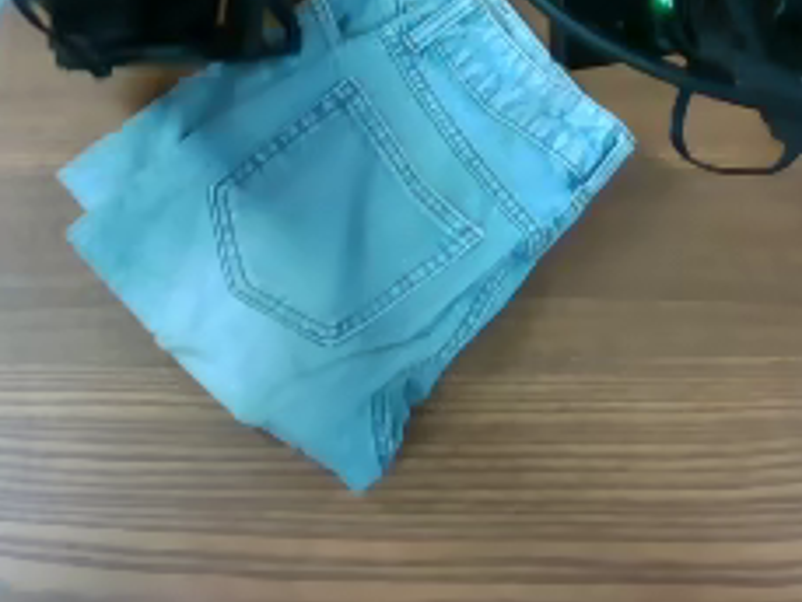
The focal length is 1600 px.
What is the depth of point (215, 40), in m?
0.850
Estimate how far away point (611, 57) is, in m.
0.627
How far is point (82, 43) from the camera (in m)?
0.871
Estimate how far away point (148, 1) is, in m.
0.838
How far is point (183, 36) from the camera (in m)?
0.834
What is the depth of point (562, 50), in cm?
62.0
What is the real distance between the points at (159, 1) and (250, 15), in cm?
4.9
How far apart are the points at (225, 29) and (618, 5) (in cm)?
28.8
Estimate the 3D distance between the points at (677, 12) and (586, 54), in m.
0.052
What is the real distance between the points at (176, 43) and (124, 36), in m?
0.034
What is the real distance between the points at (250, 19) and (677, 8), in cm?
31.9
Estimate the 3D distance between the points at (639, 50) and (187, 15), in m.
0.294
